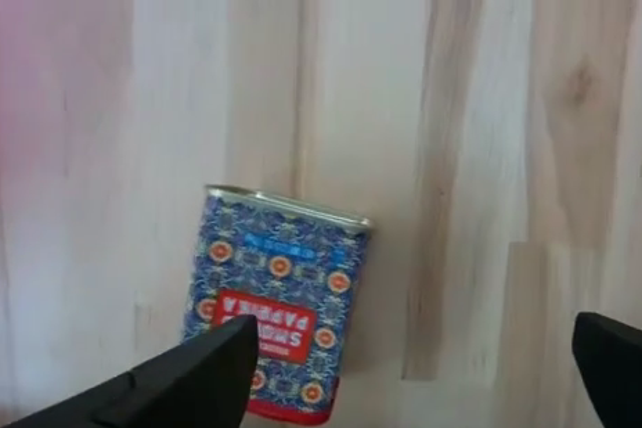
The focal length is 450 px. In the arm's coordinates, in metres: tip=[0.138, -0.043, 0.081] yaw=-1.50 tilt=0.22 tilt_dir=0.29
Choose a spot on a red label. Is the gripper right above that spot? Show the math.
Red label: pixel (278, 309)
Where the gripper would land: (409, 266)
Error right in the image ≈ -0.049 m
Error up in the image ≈ -0.009 m
Image right, in the arm's axes = (cos(yaw), sin(yaw)) = (cos(-1.50), sin(-1.50)) = (0.071, -0.997)
Image up, in the arm's axes = (-sin(yaw), cos(yaw)) = (0.997, 0.071)
Move = error right * image right + error up * image up = -0.049 * (0.071, -0.997) + (-0.009) * (0.997, 0.071) = (-0.012, 0.048) m
Goal = tip + move = (0.138, -0.043) + (-0.012, 0.048) = (0.126, 0.005) m
Length of the move = sqrt((-0.012)^2 + 0.048^2) = 0.049 m
Lined up (within 0.02 m)? 0.049 >= 0.02, so no
